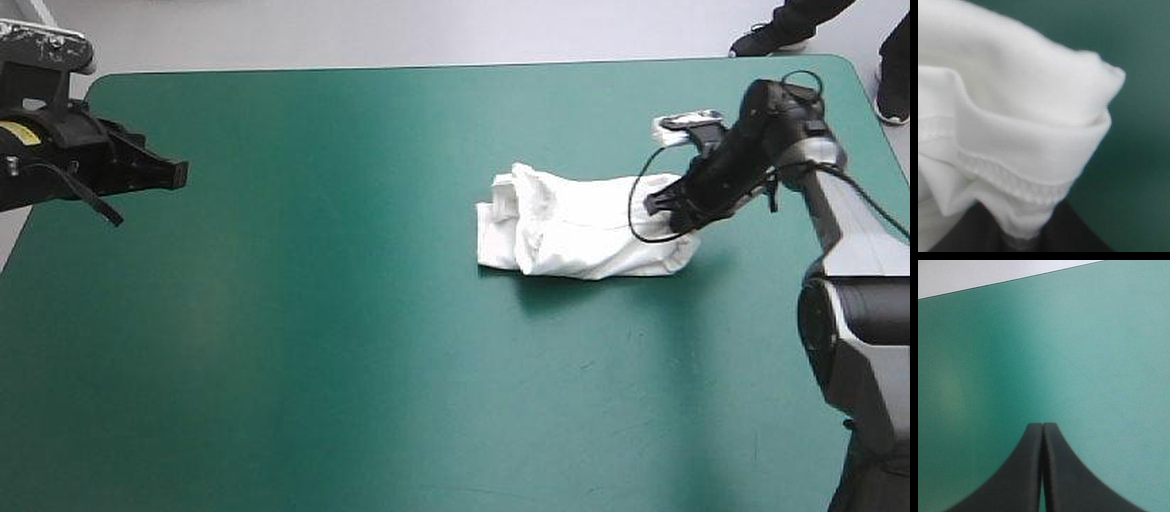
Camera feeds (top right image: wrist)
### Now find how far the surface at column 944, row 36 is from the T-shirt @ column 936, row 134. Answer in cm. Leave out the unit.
2.6

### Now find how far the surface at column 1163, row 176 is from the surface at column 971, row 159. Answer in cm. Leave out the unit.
8.2

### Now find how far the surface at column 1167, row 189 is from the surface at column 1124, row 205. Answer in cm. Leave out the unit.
1.7

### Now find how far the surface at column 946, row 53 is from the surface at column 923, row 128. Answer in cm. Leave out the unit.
2.1

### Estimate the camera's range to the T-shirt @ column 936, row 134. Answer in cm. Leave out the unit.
9.0

